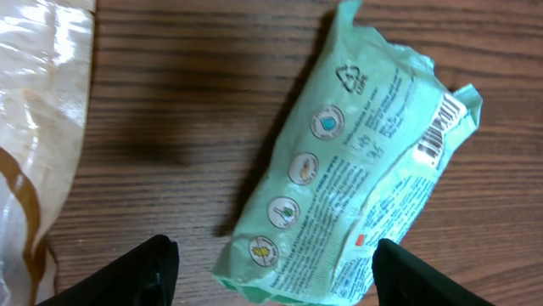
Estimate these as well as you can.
- the green packet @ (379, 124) distance from viewpoint: 10.3 centimeters
- TCP lateral offset to the barcode @ (451, 110): 7.4 centimeters to the right
- L/R of the green packet w.r.t. gripper: right
- forward reach from the fingertips to the barcode @ (451, 110): 3.8 centimeters
